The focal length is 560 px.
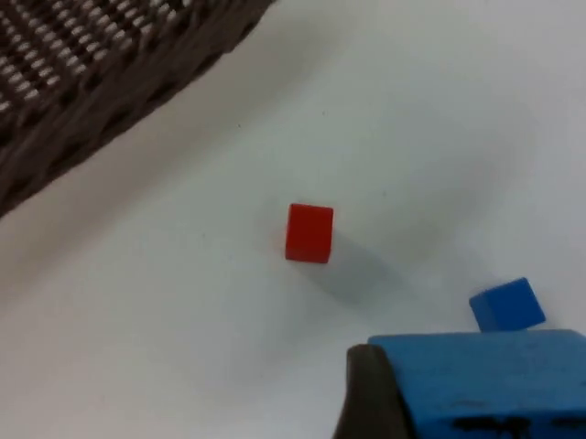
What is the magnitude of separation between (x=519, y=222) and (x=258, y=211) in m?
0.180

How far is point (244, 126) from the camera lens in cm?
40.2

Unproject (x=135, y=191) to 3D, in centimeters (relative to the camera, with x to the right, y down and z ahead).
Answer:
(-10.6, -3.0, 38.0)

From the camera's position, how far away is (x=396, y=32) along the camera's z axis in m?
0.437

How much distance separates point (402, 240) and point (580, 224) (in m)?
0.126

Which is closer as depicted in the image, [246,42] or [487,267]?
[487,267]

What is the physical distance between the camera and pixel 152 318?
1.157 ft

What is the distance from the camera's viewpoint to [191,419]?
0.334 meters

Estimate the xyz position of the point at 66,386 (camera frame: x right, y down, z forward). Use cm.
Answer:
(-13.5, 9.1, 33.7)

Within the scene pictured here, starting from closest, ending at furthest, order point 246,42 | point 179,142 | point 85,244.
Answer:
1. point 85,244
2. point 179,142
3. point 246,42

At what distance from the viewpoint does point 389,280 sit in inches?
14.51

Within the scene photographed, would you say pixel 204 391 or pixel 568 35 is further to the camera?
pixel 568 35

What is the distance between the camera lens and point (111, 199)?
14.86 inches

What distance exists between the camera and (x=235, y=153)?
1.294 ft

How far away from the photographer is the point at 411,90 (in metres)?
0.420

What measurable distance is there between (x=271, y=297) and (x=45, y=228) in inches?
6.11

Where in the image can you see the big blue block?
(485, 375)

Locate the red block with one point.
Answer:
[310,233]

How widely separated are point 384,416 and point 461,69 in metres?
0.393
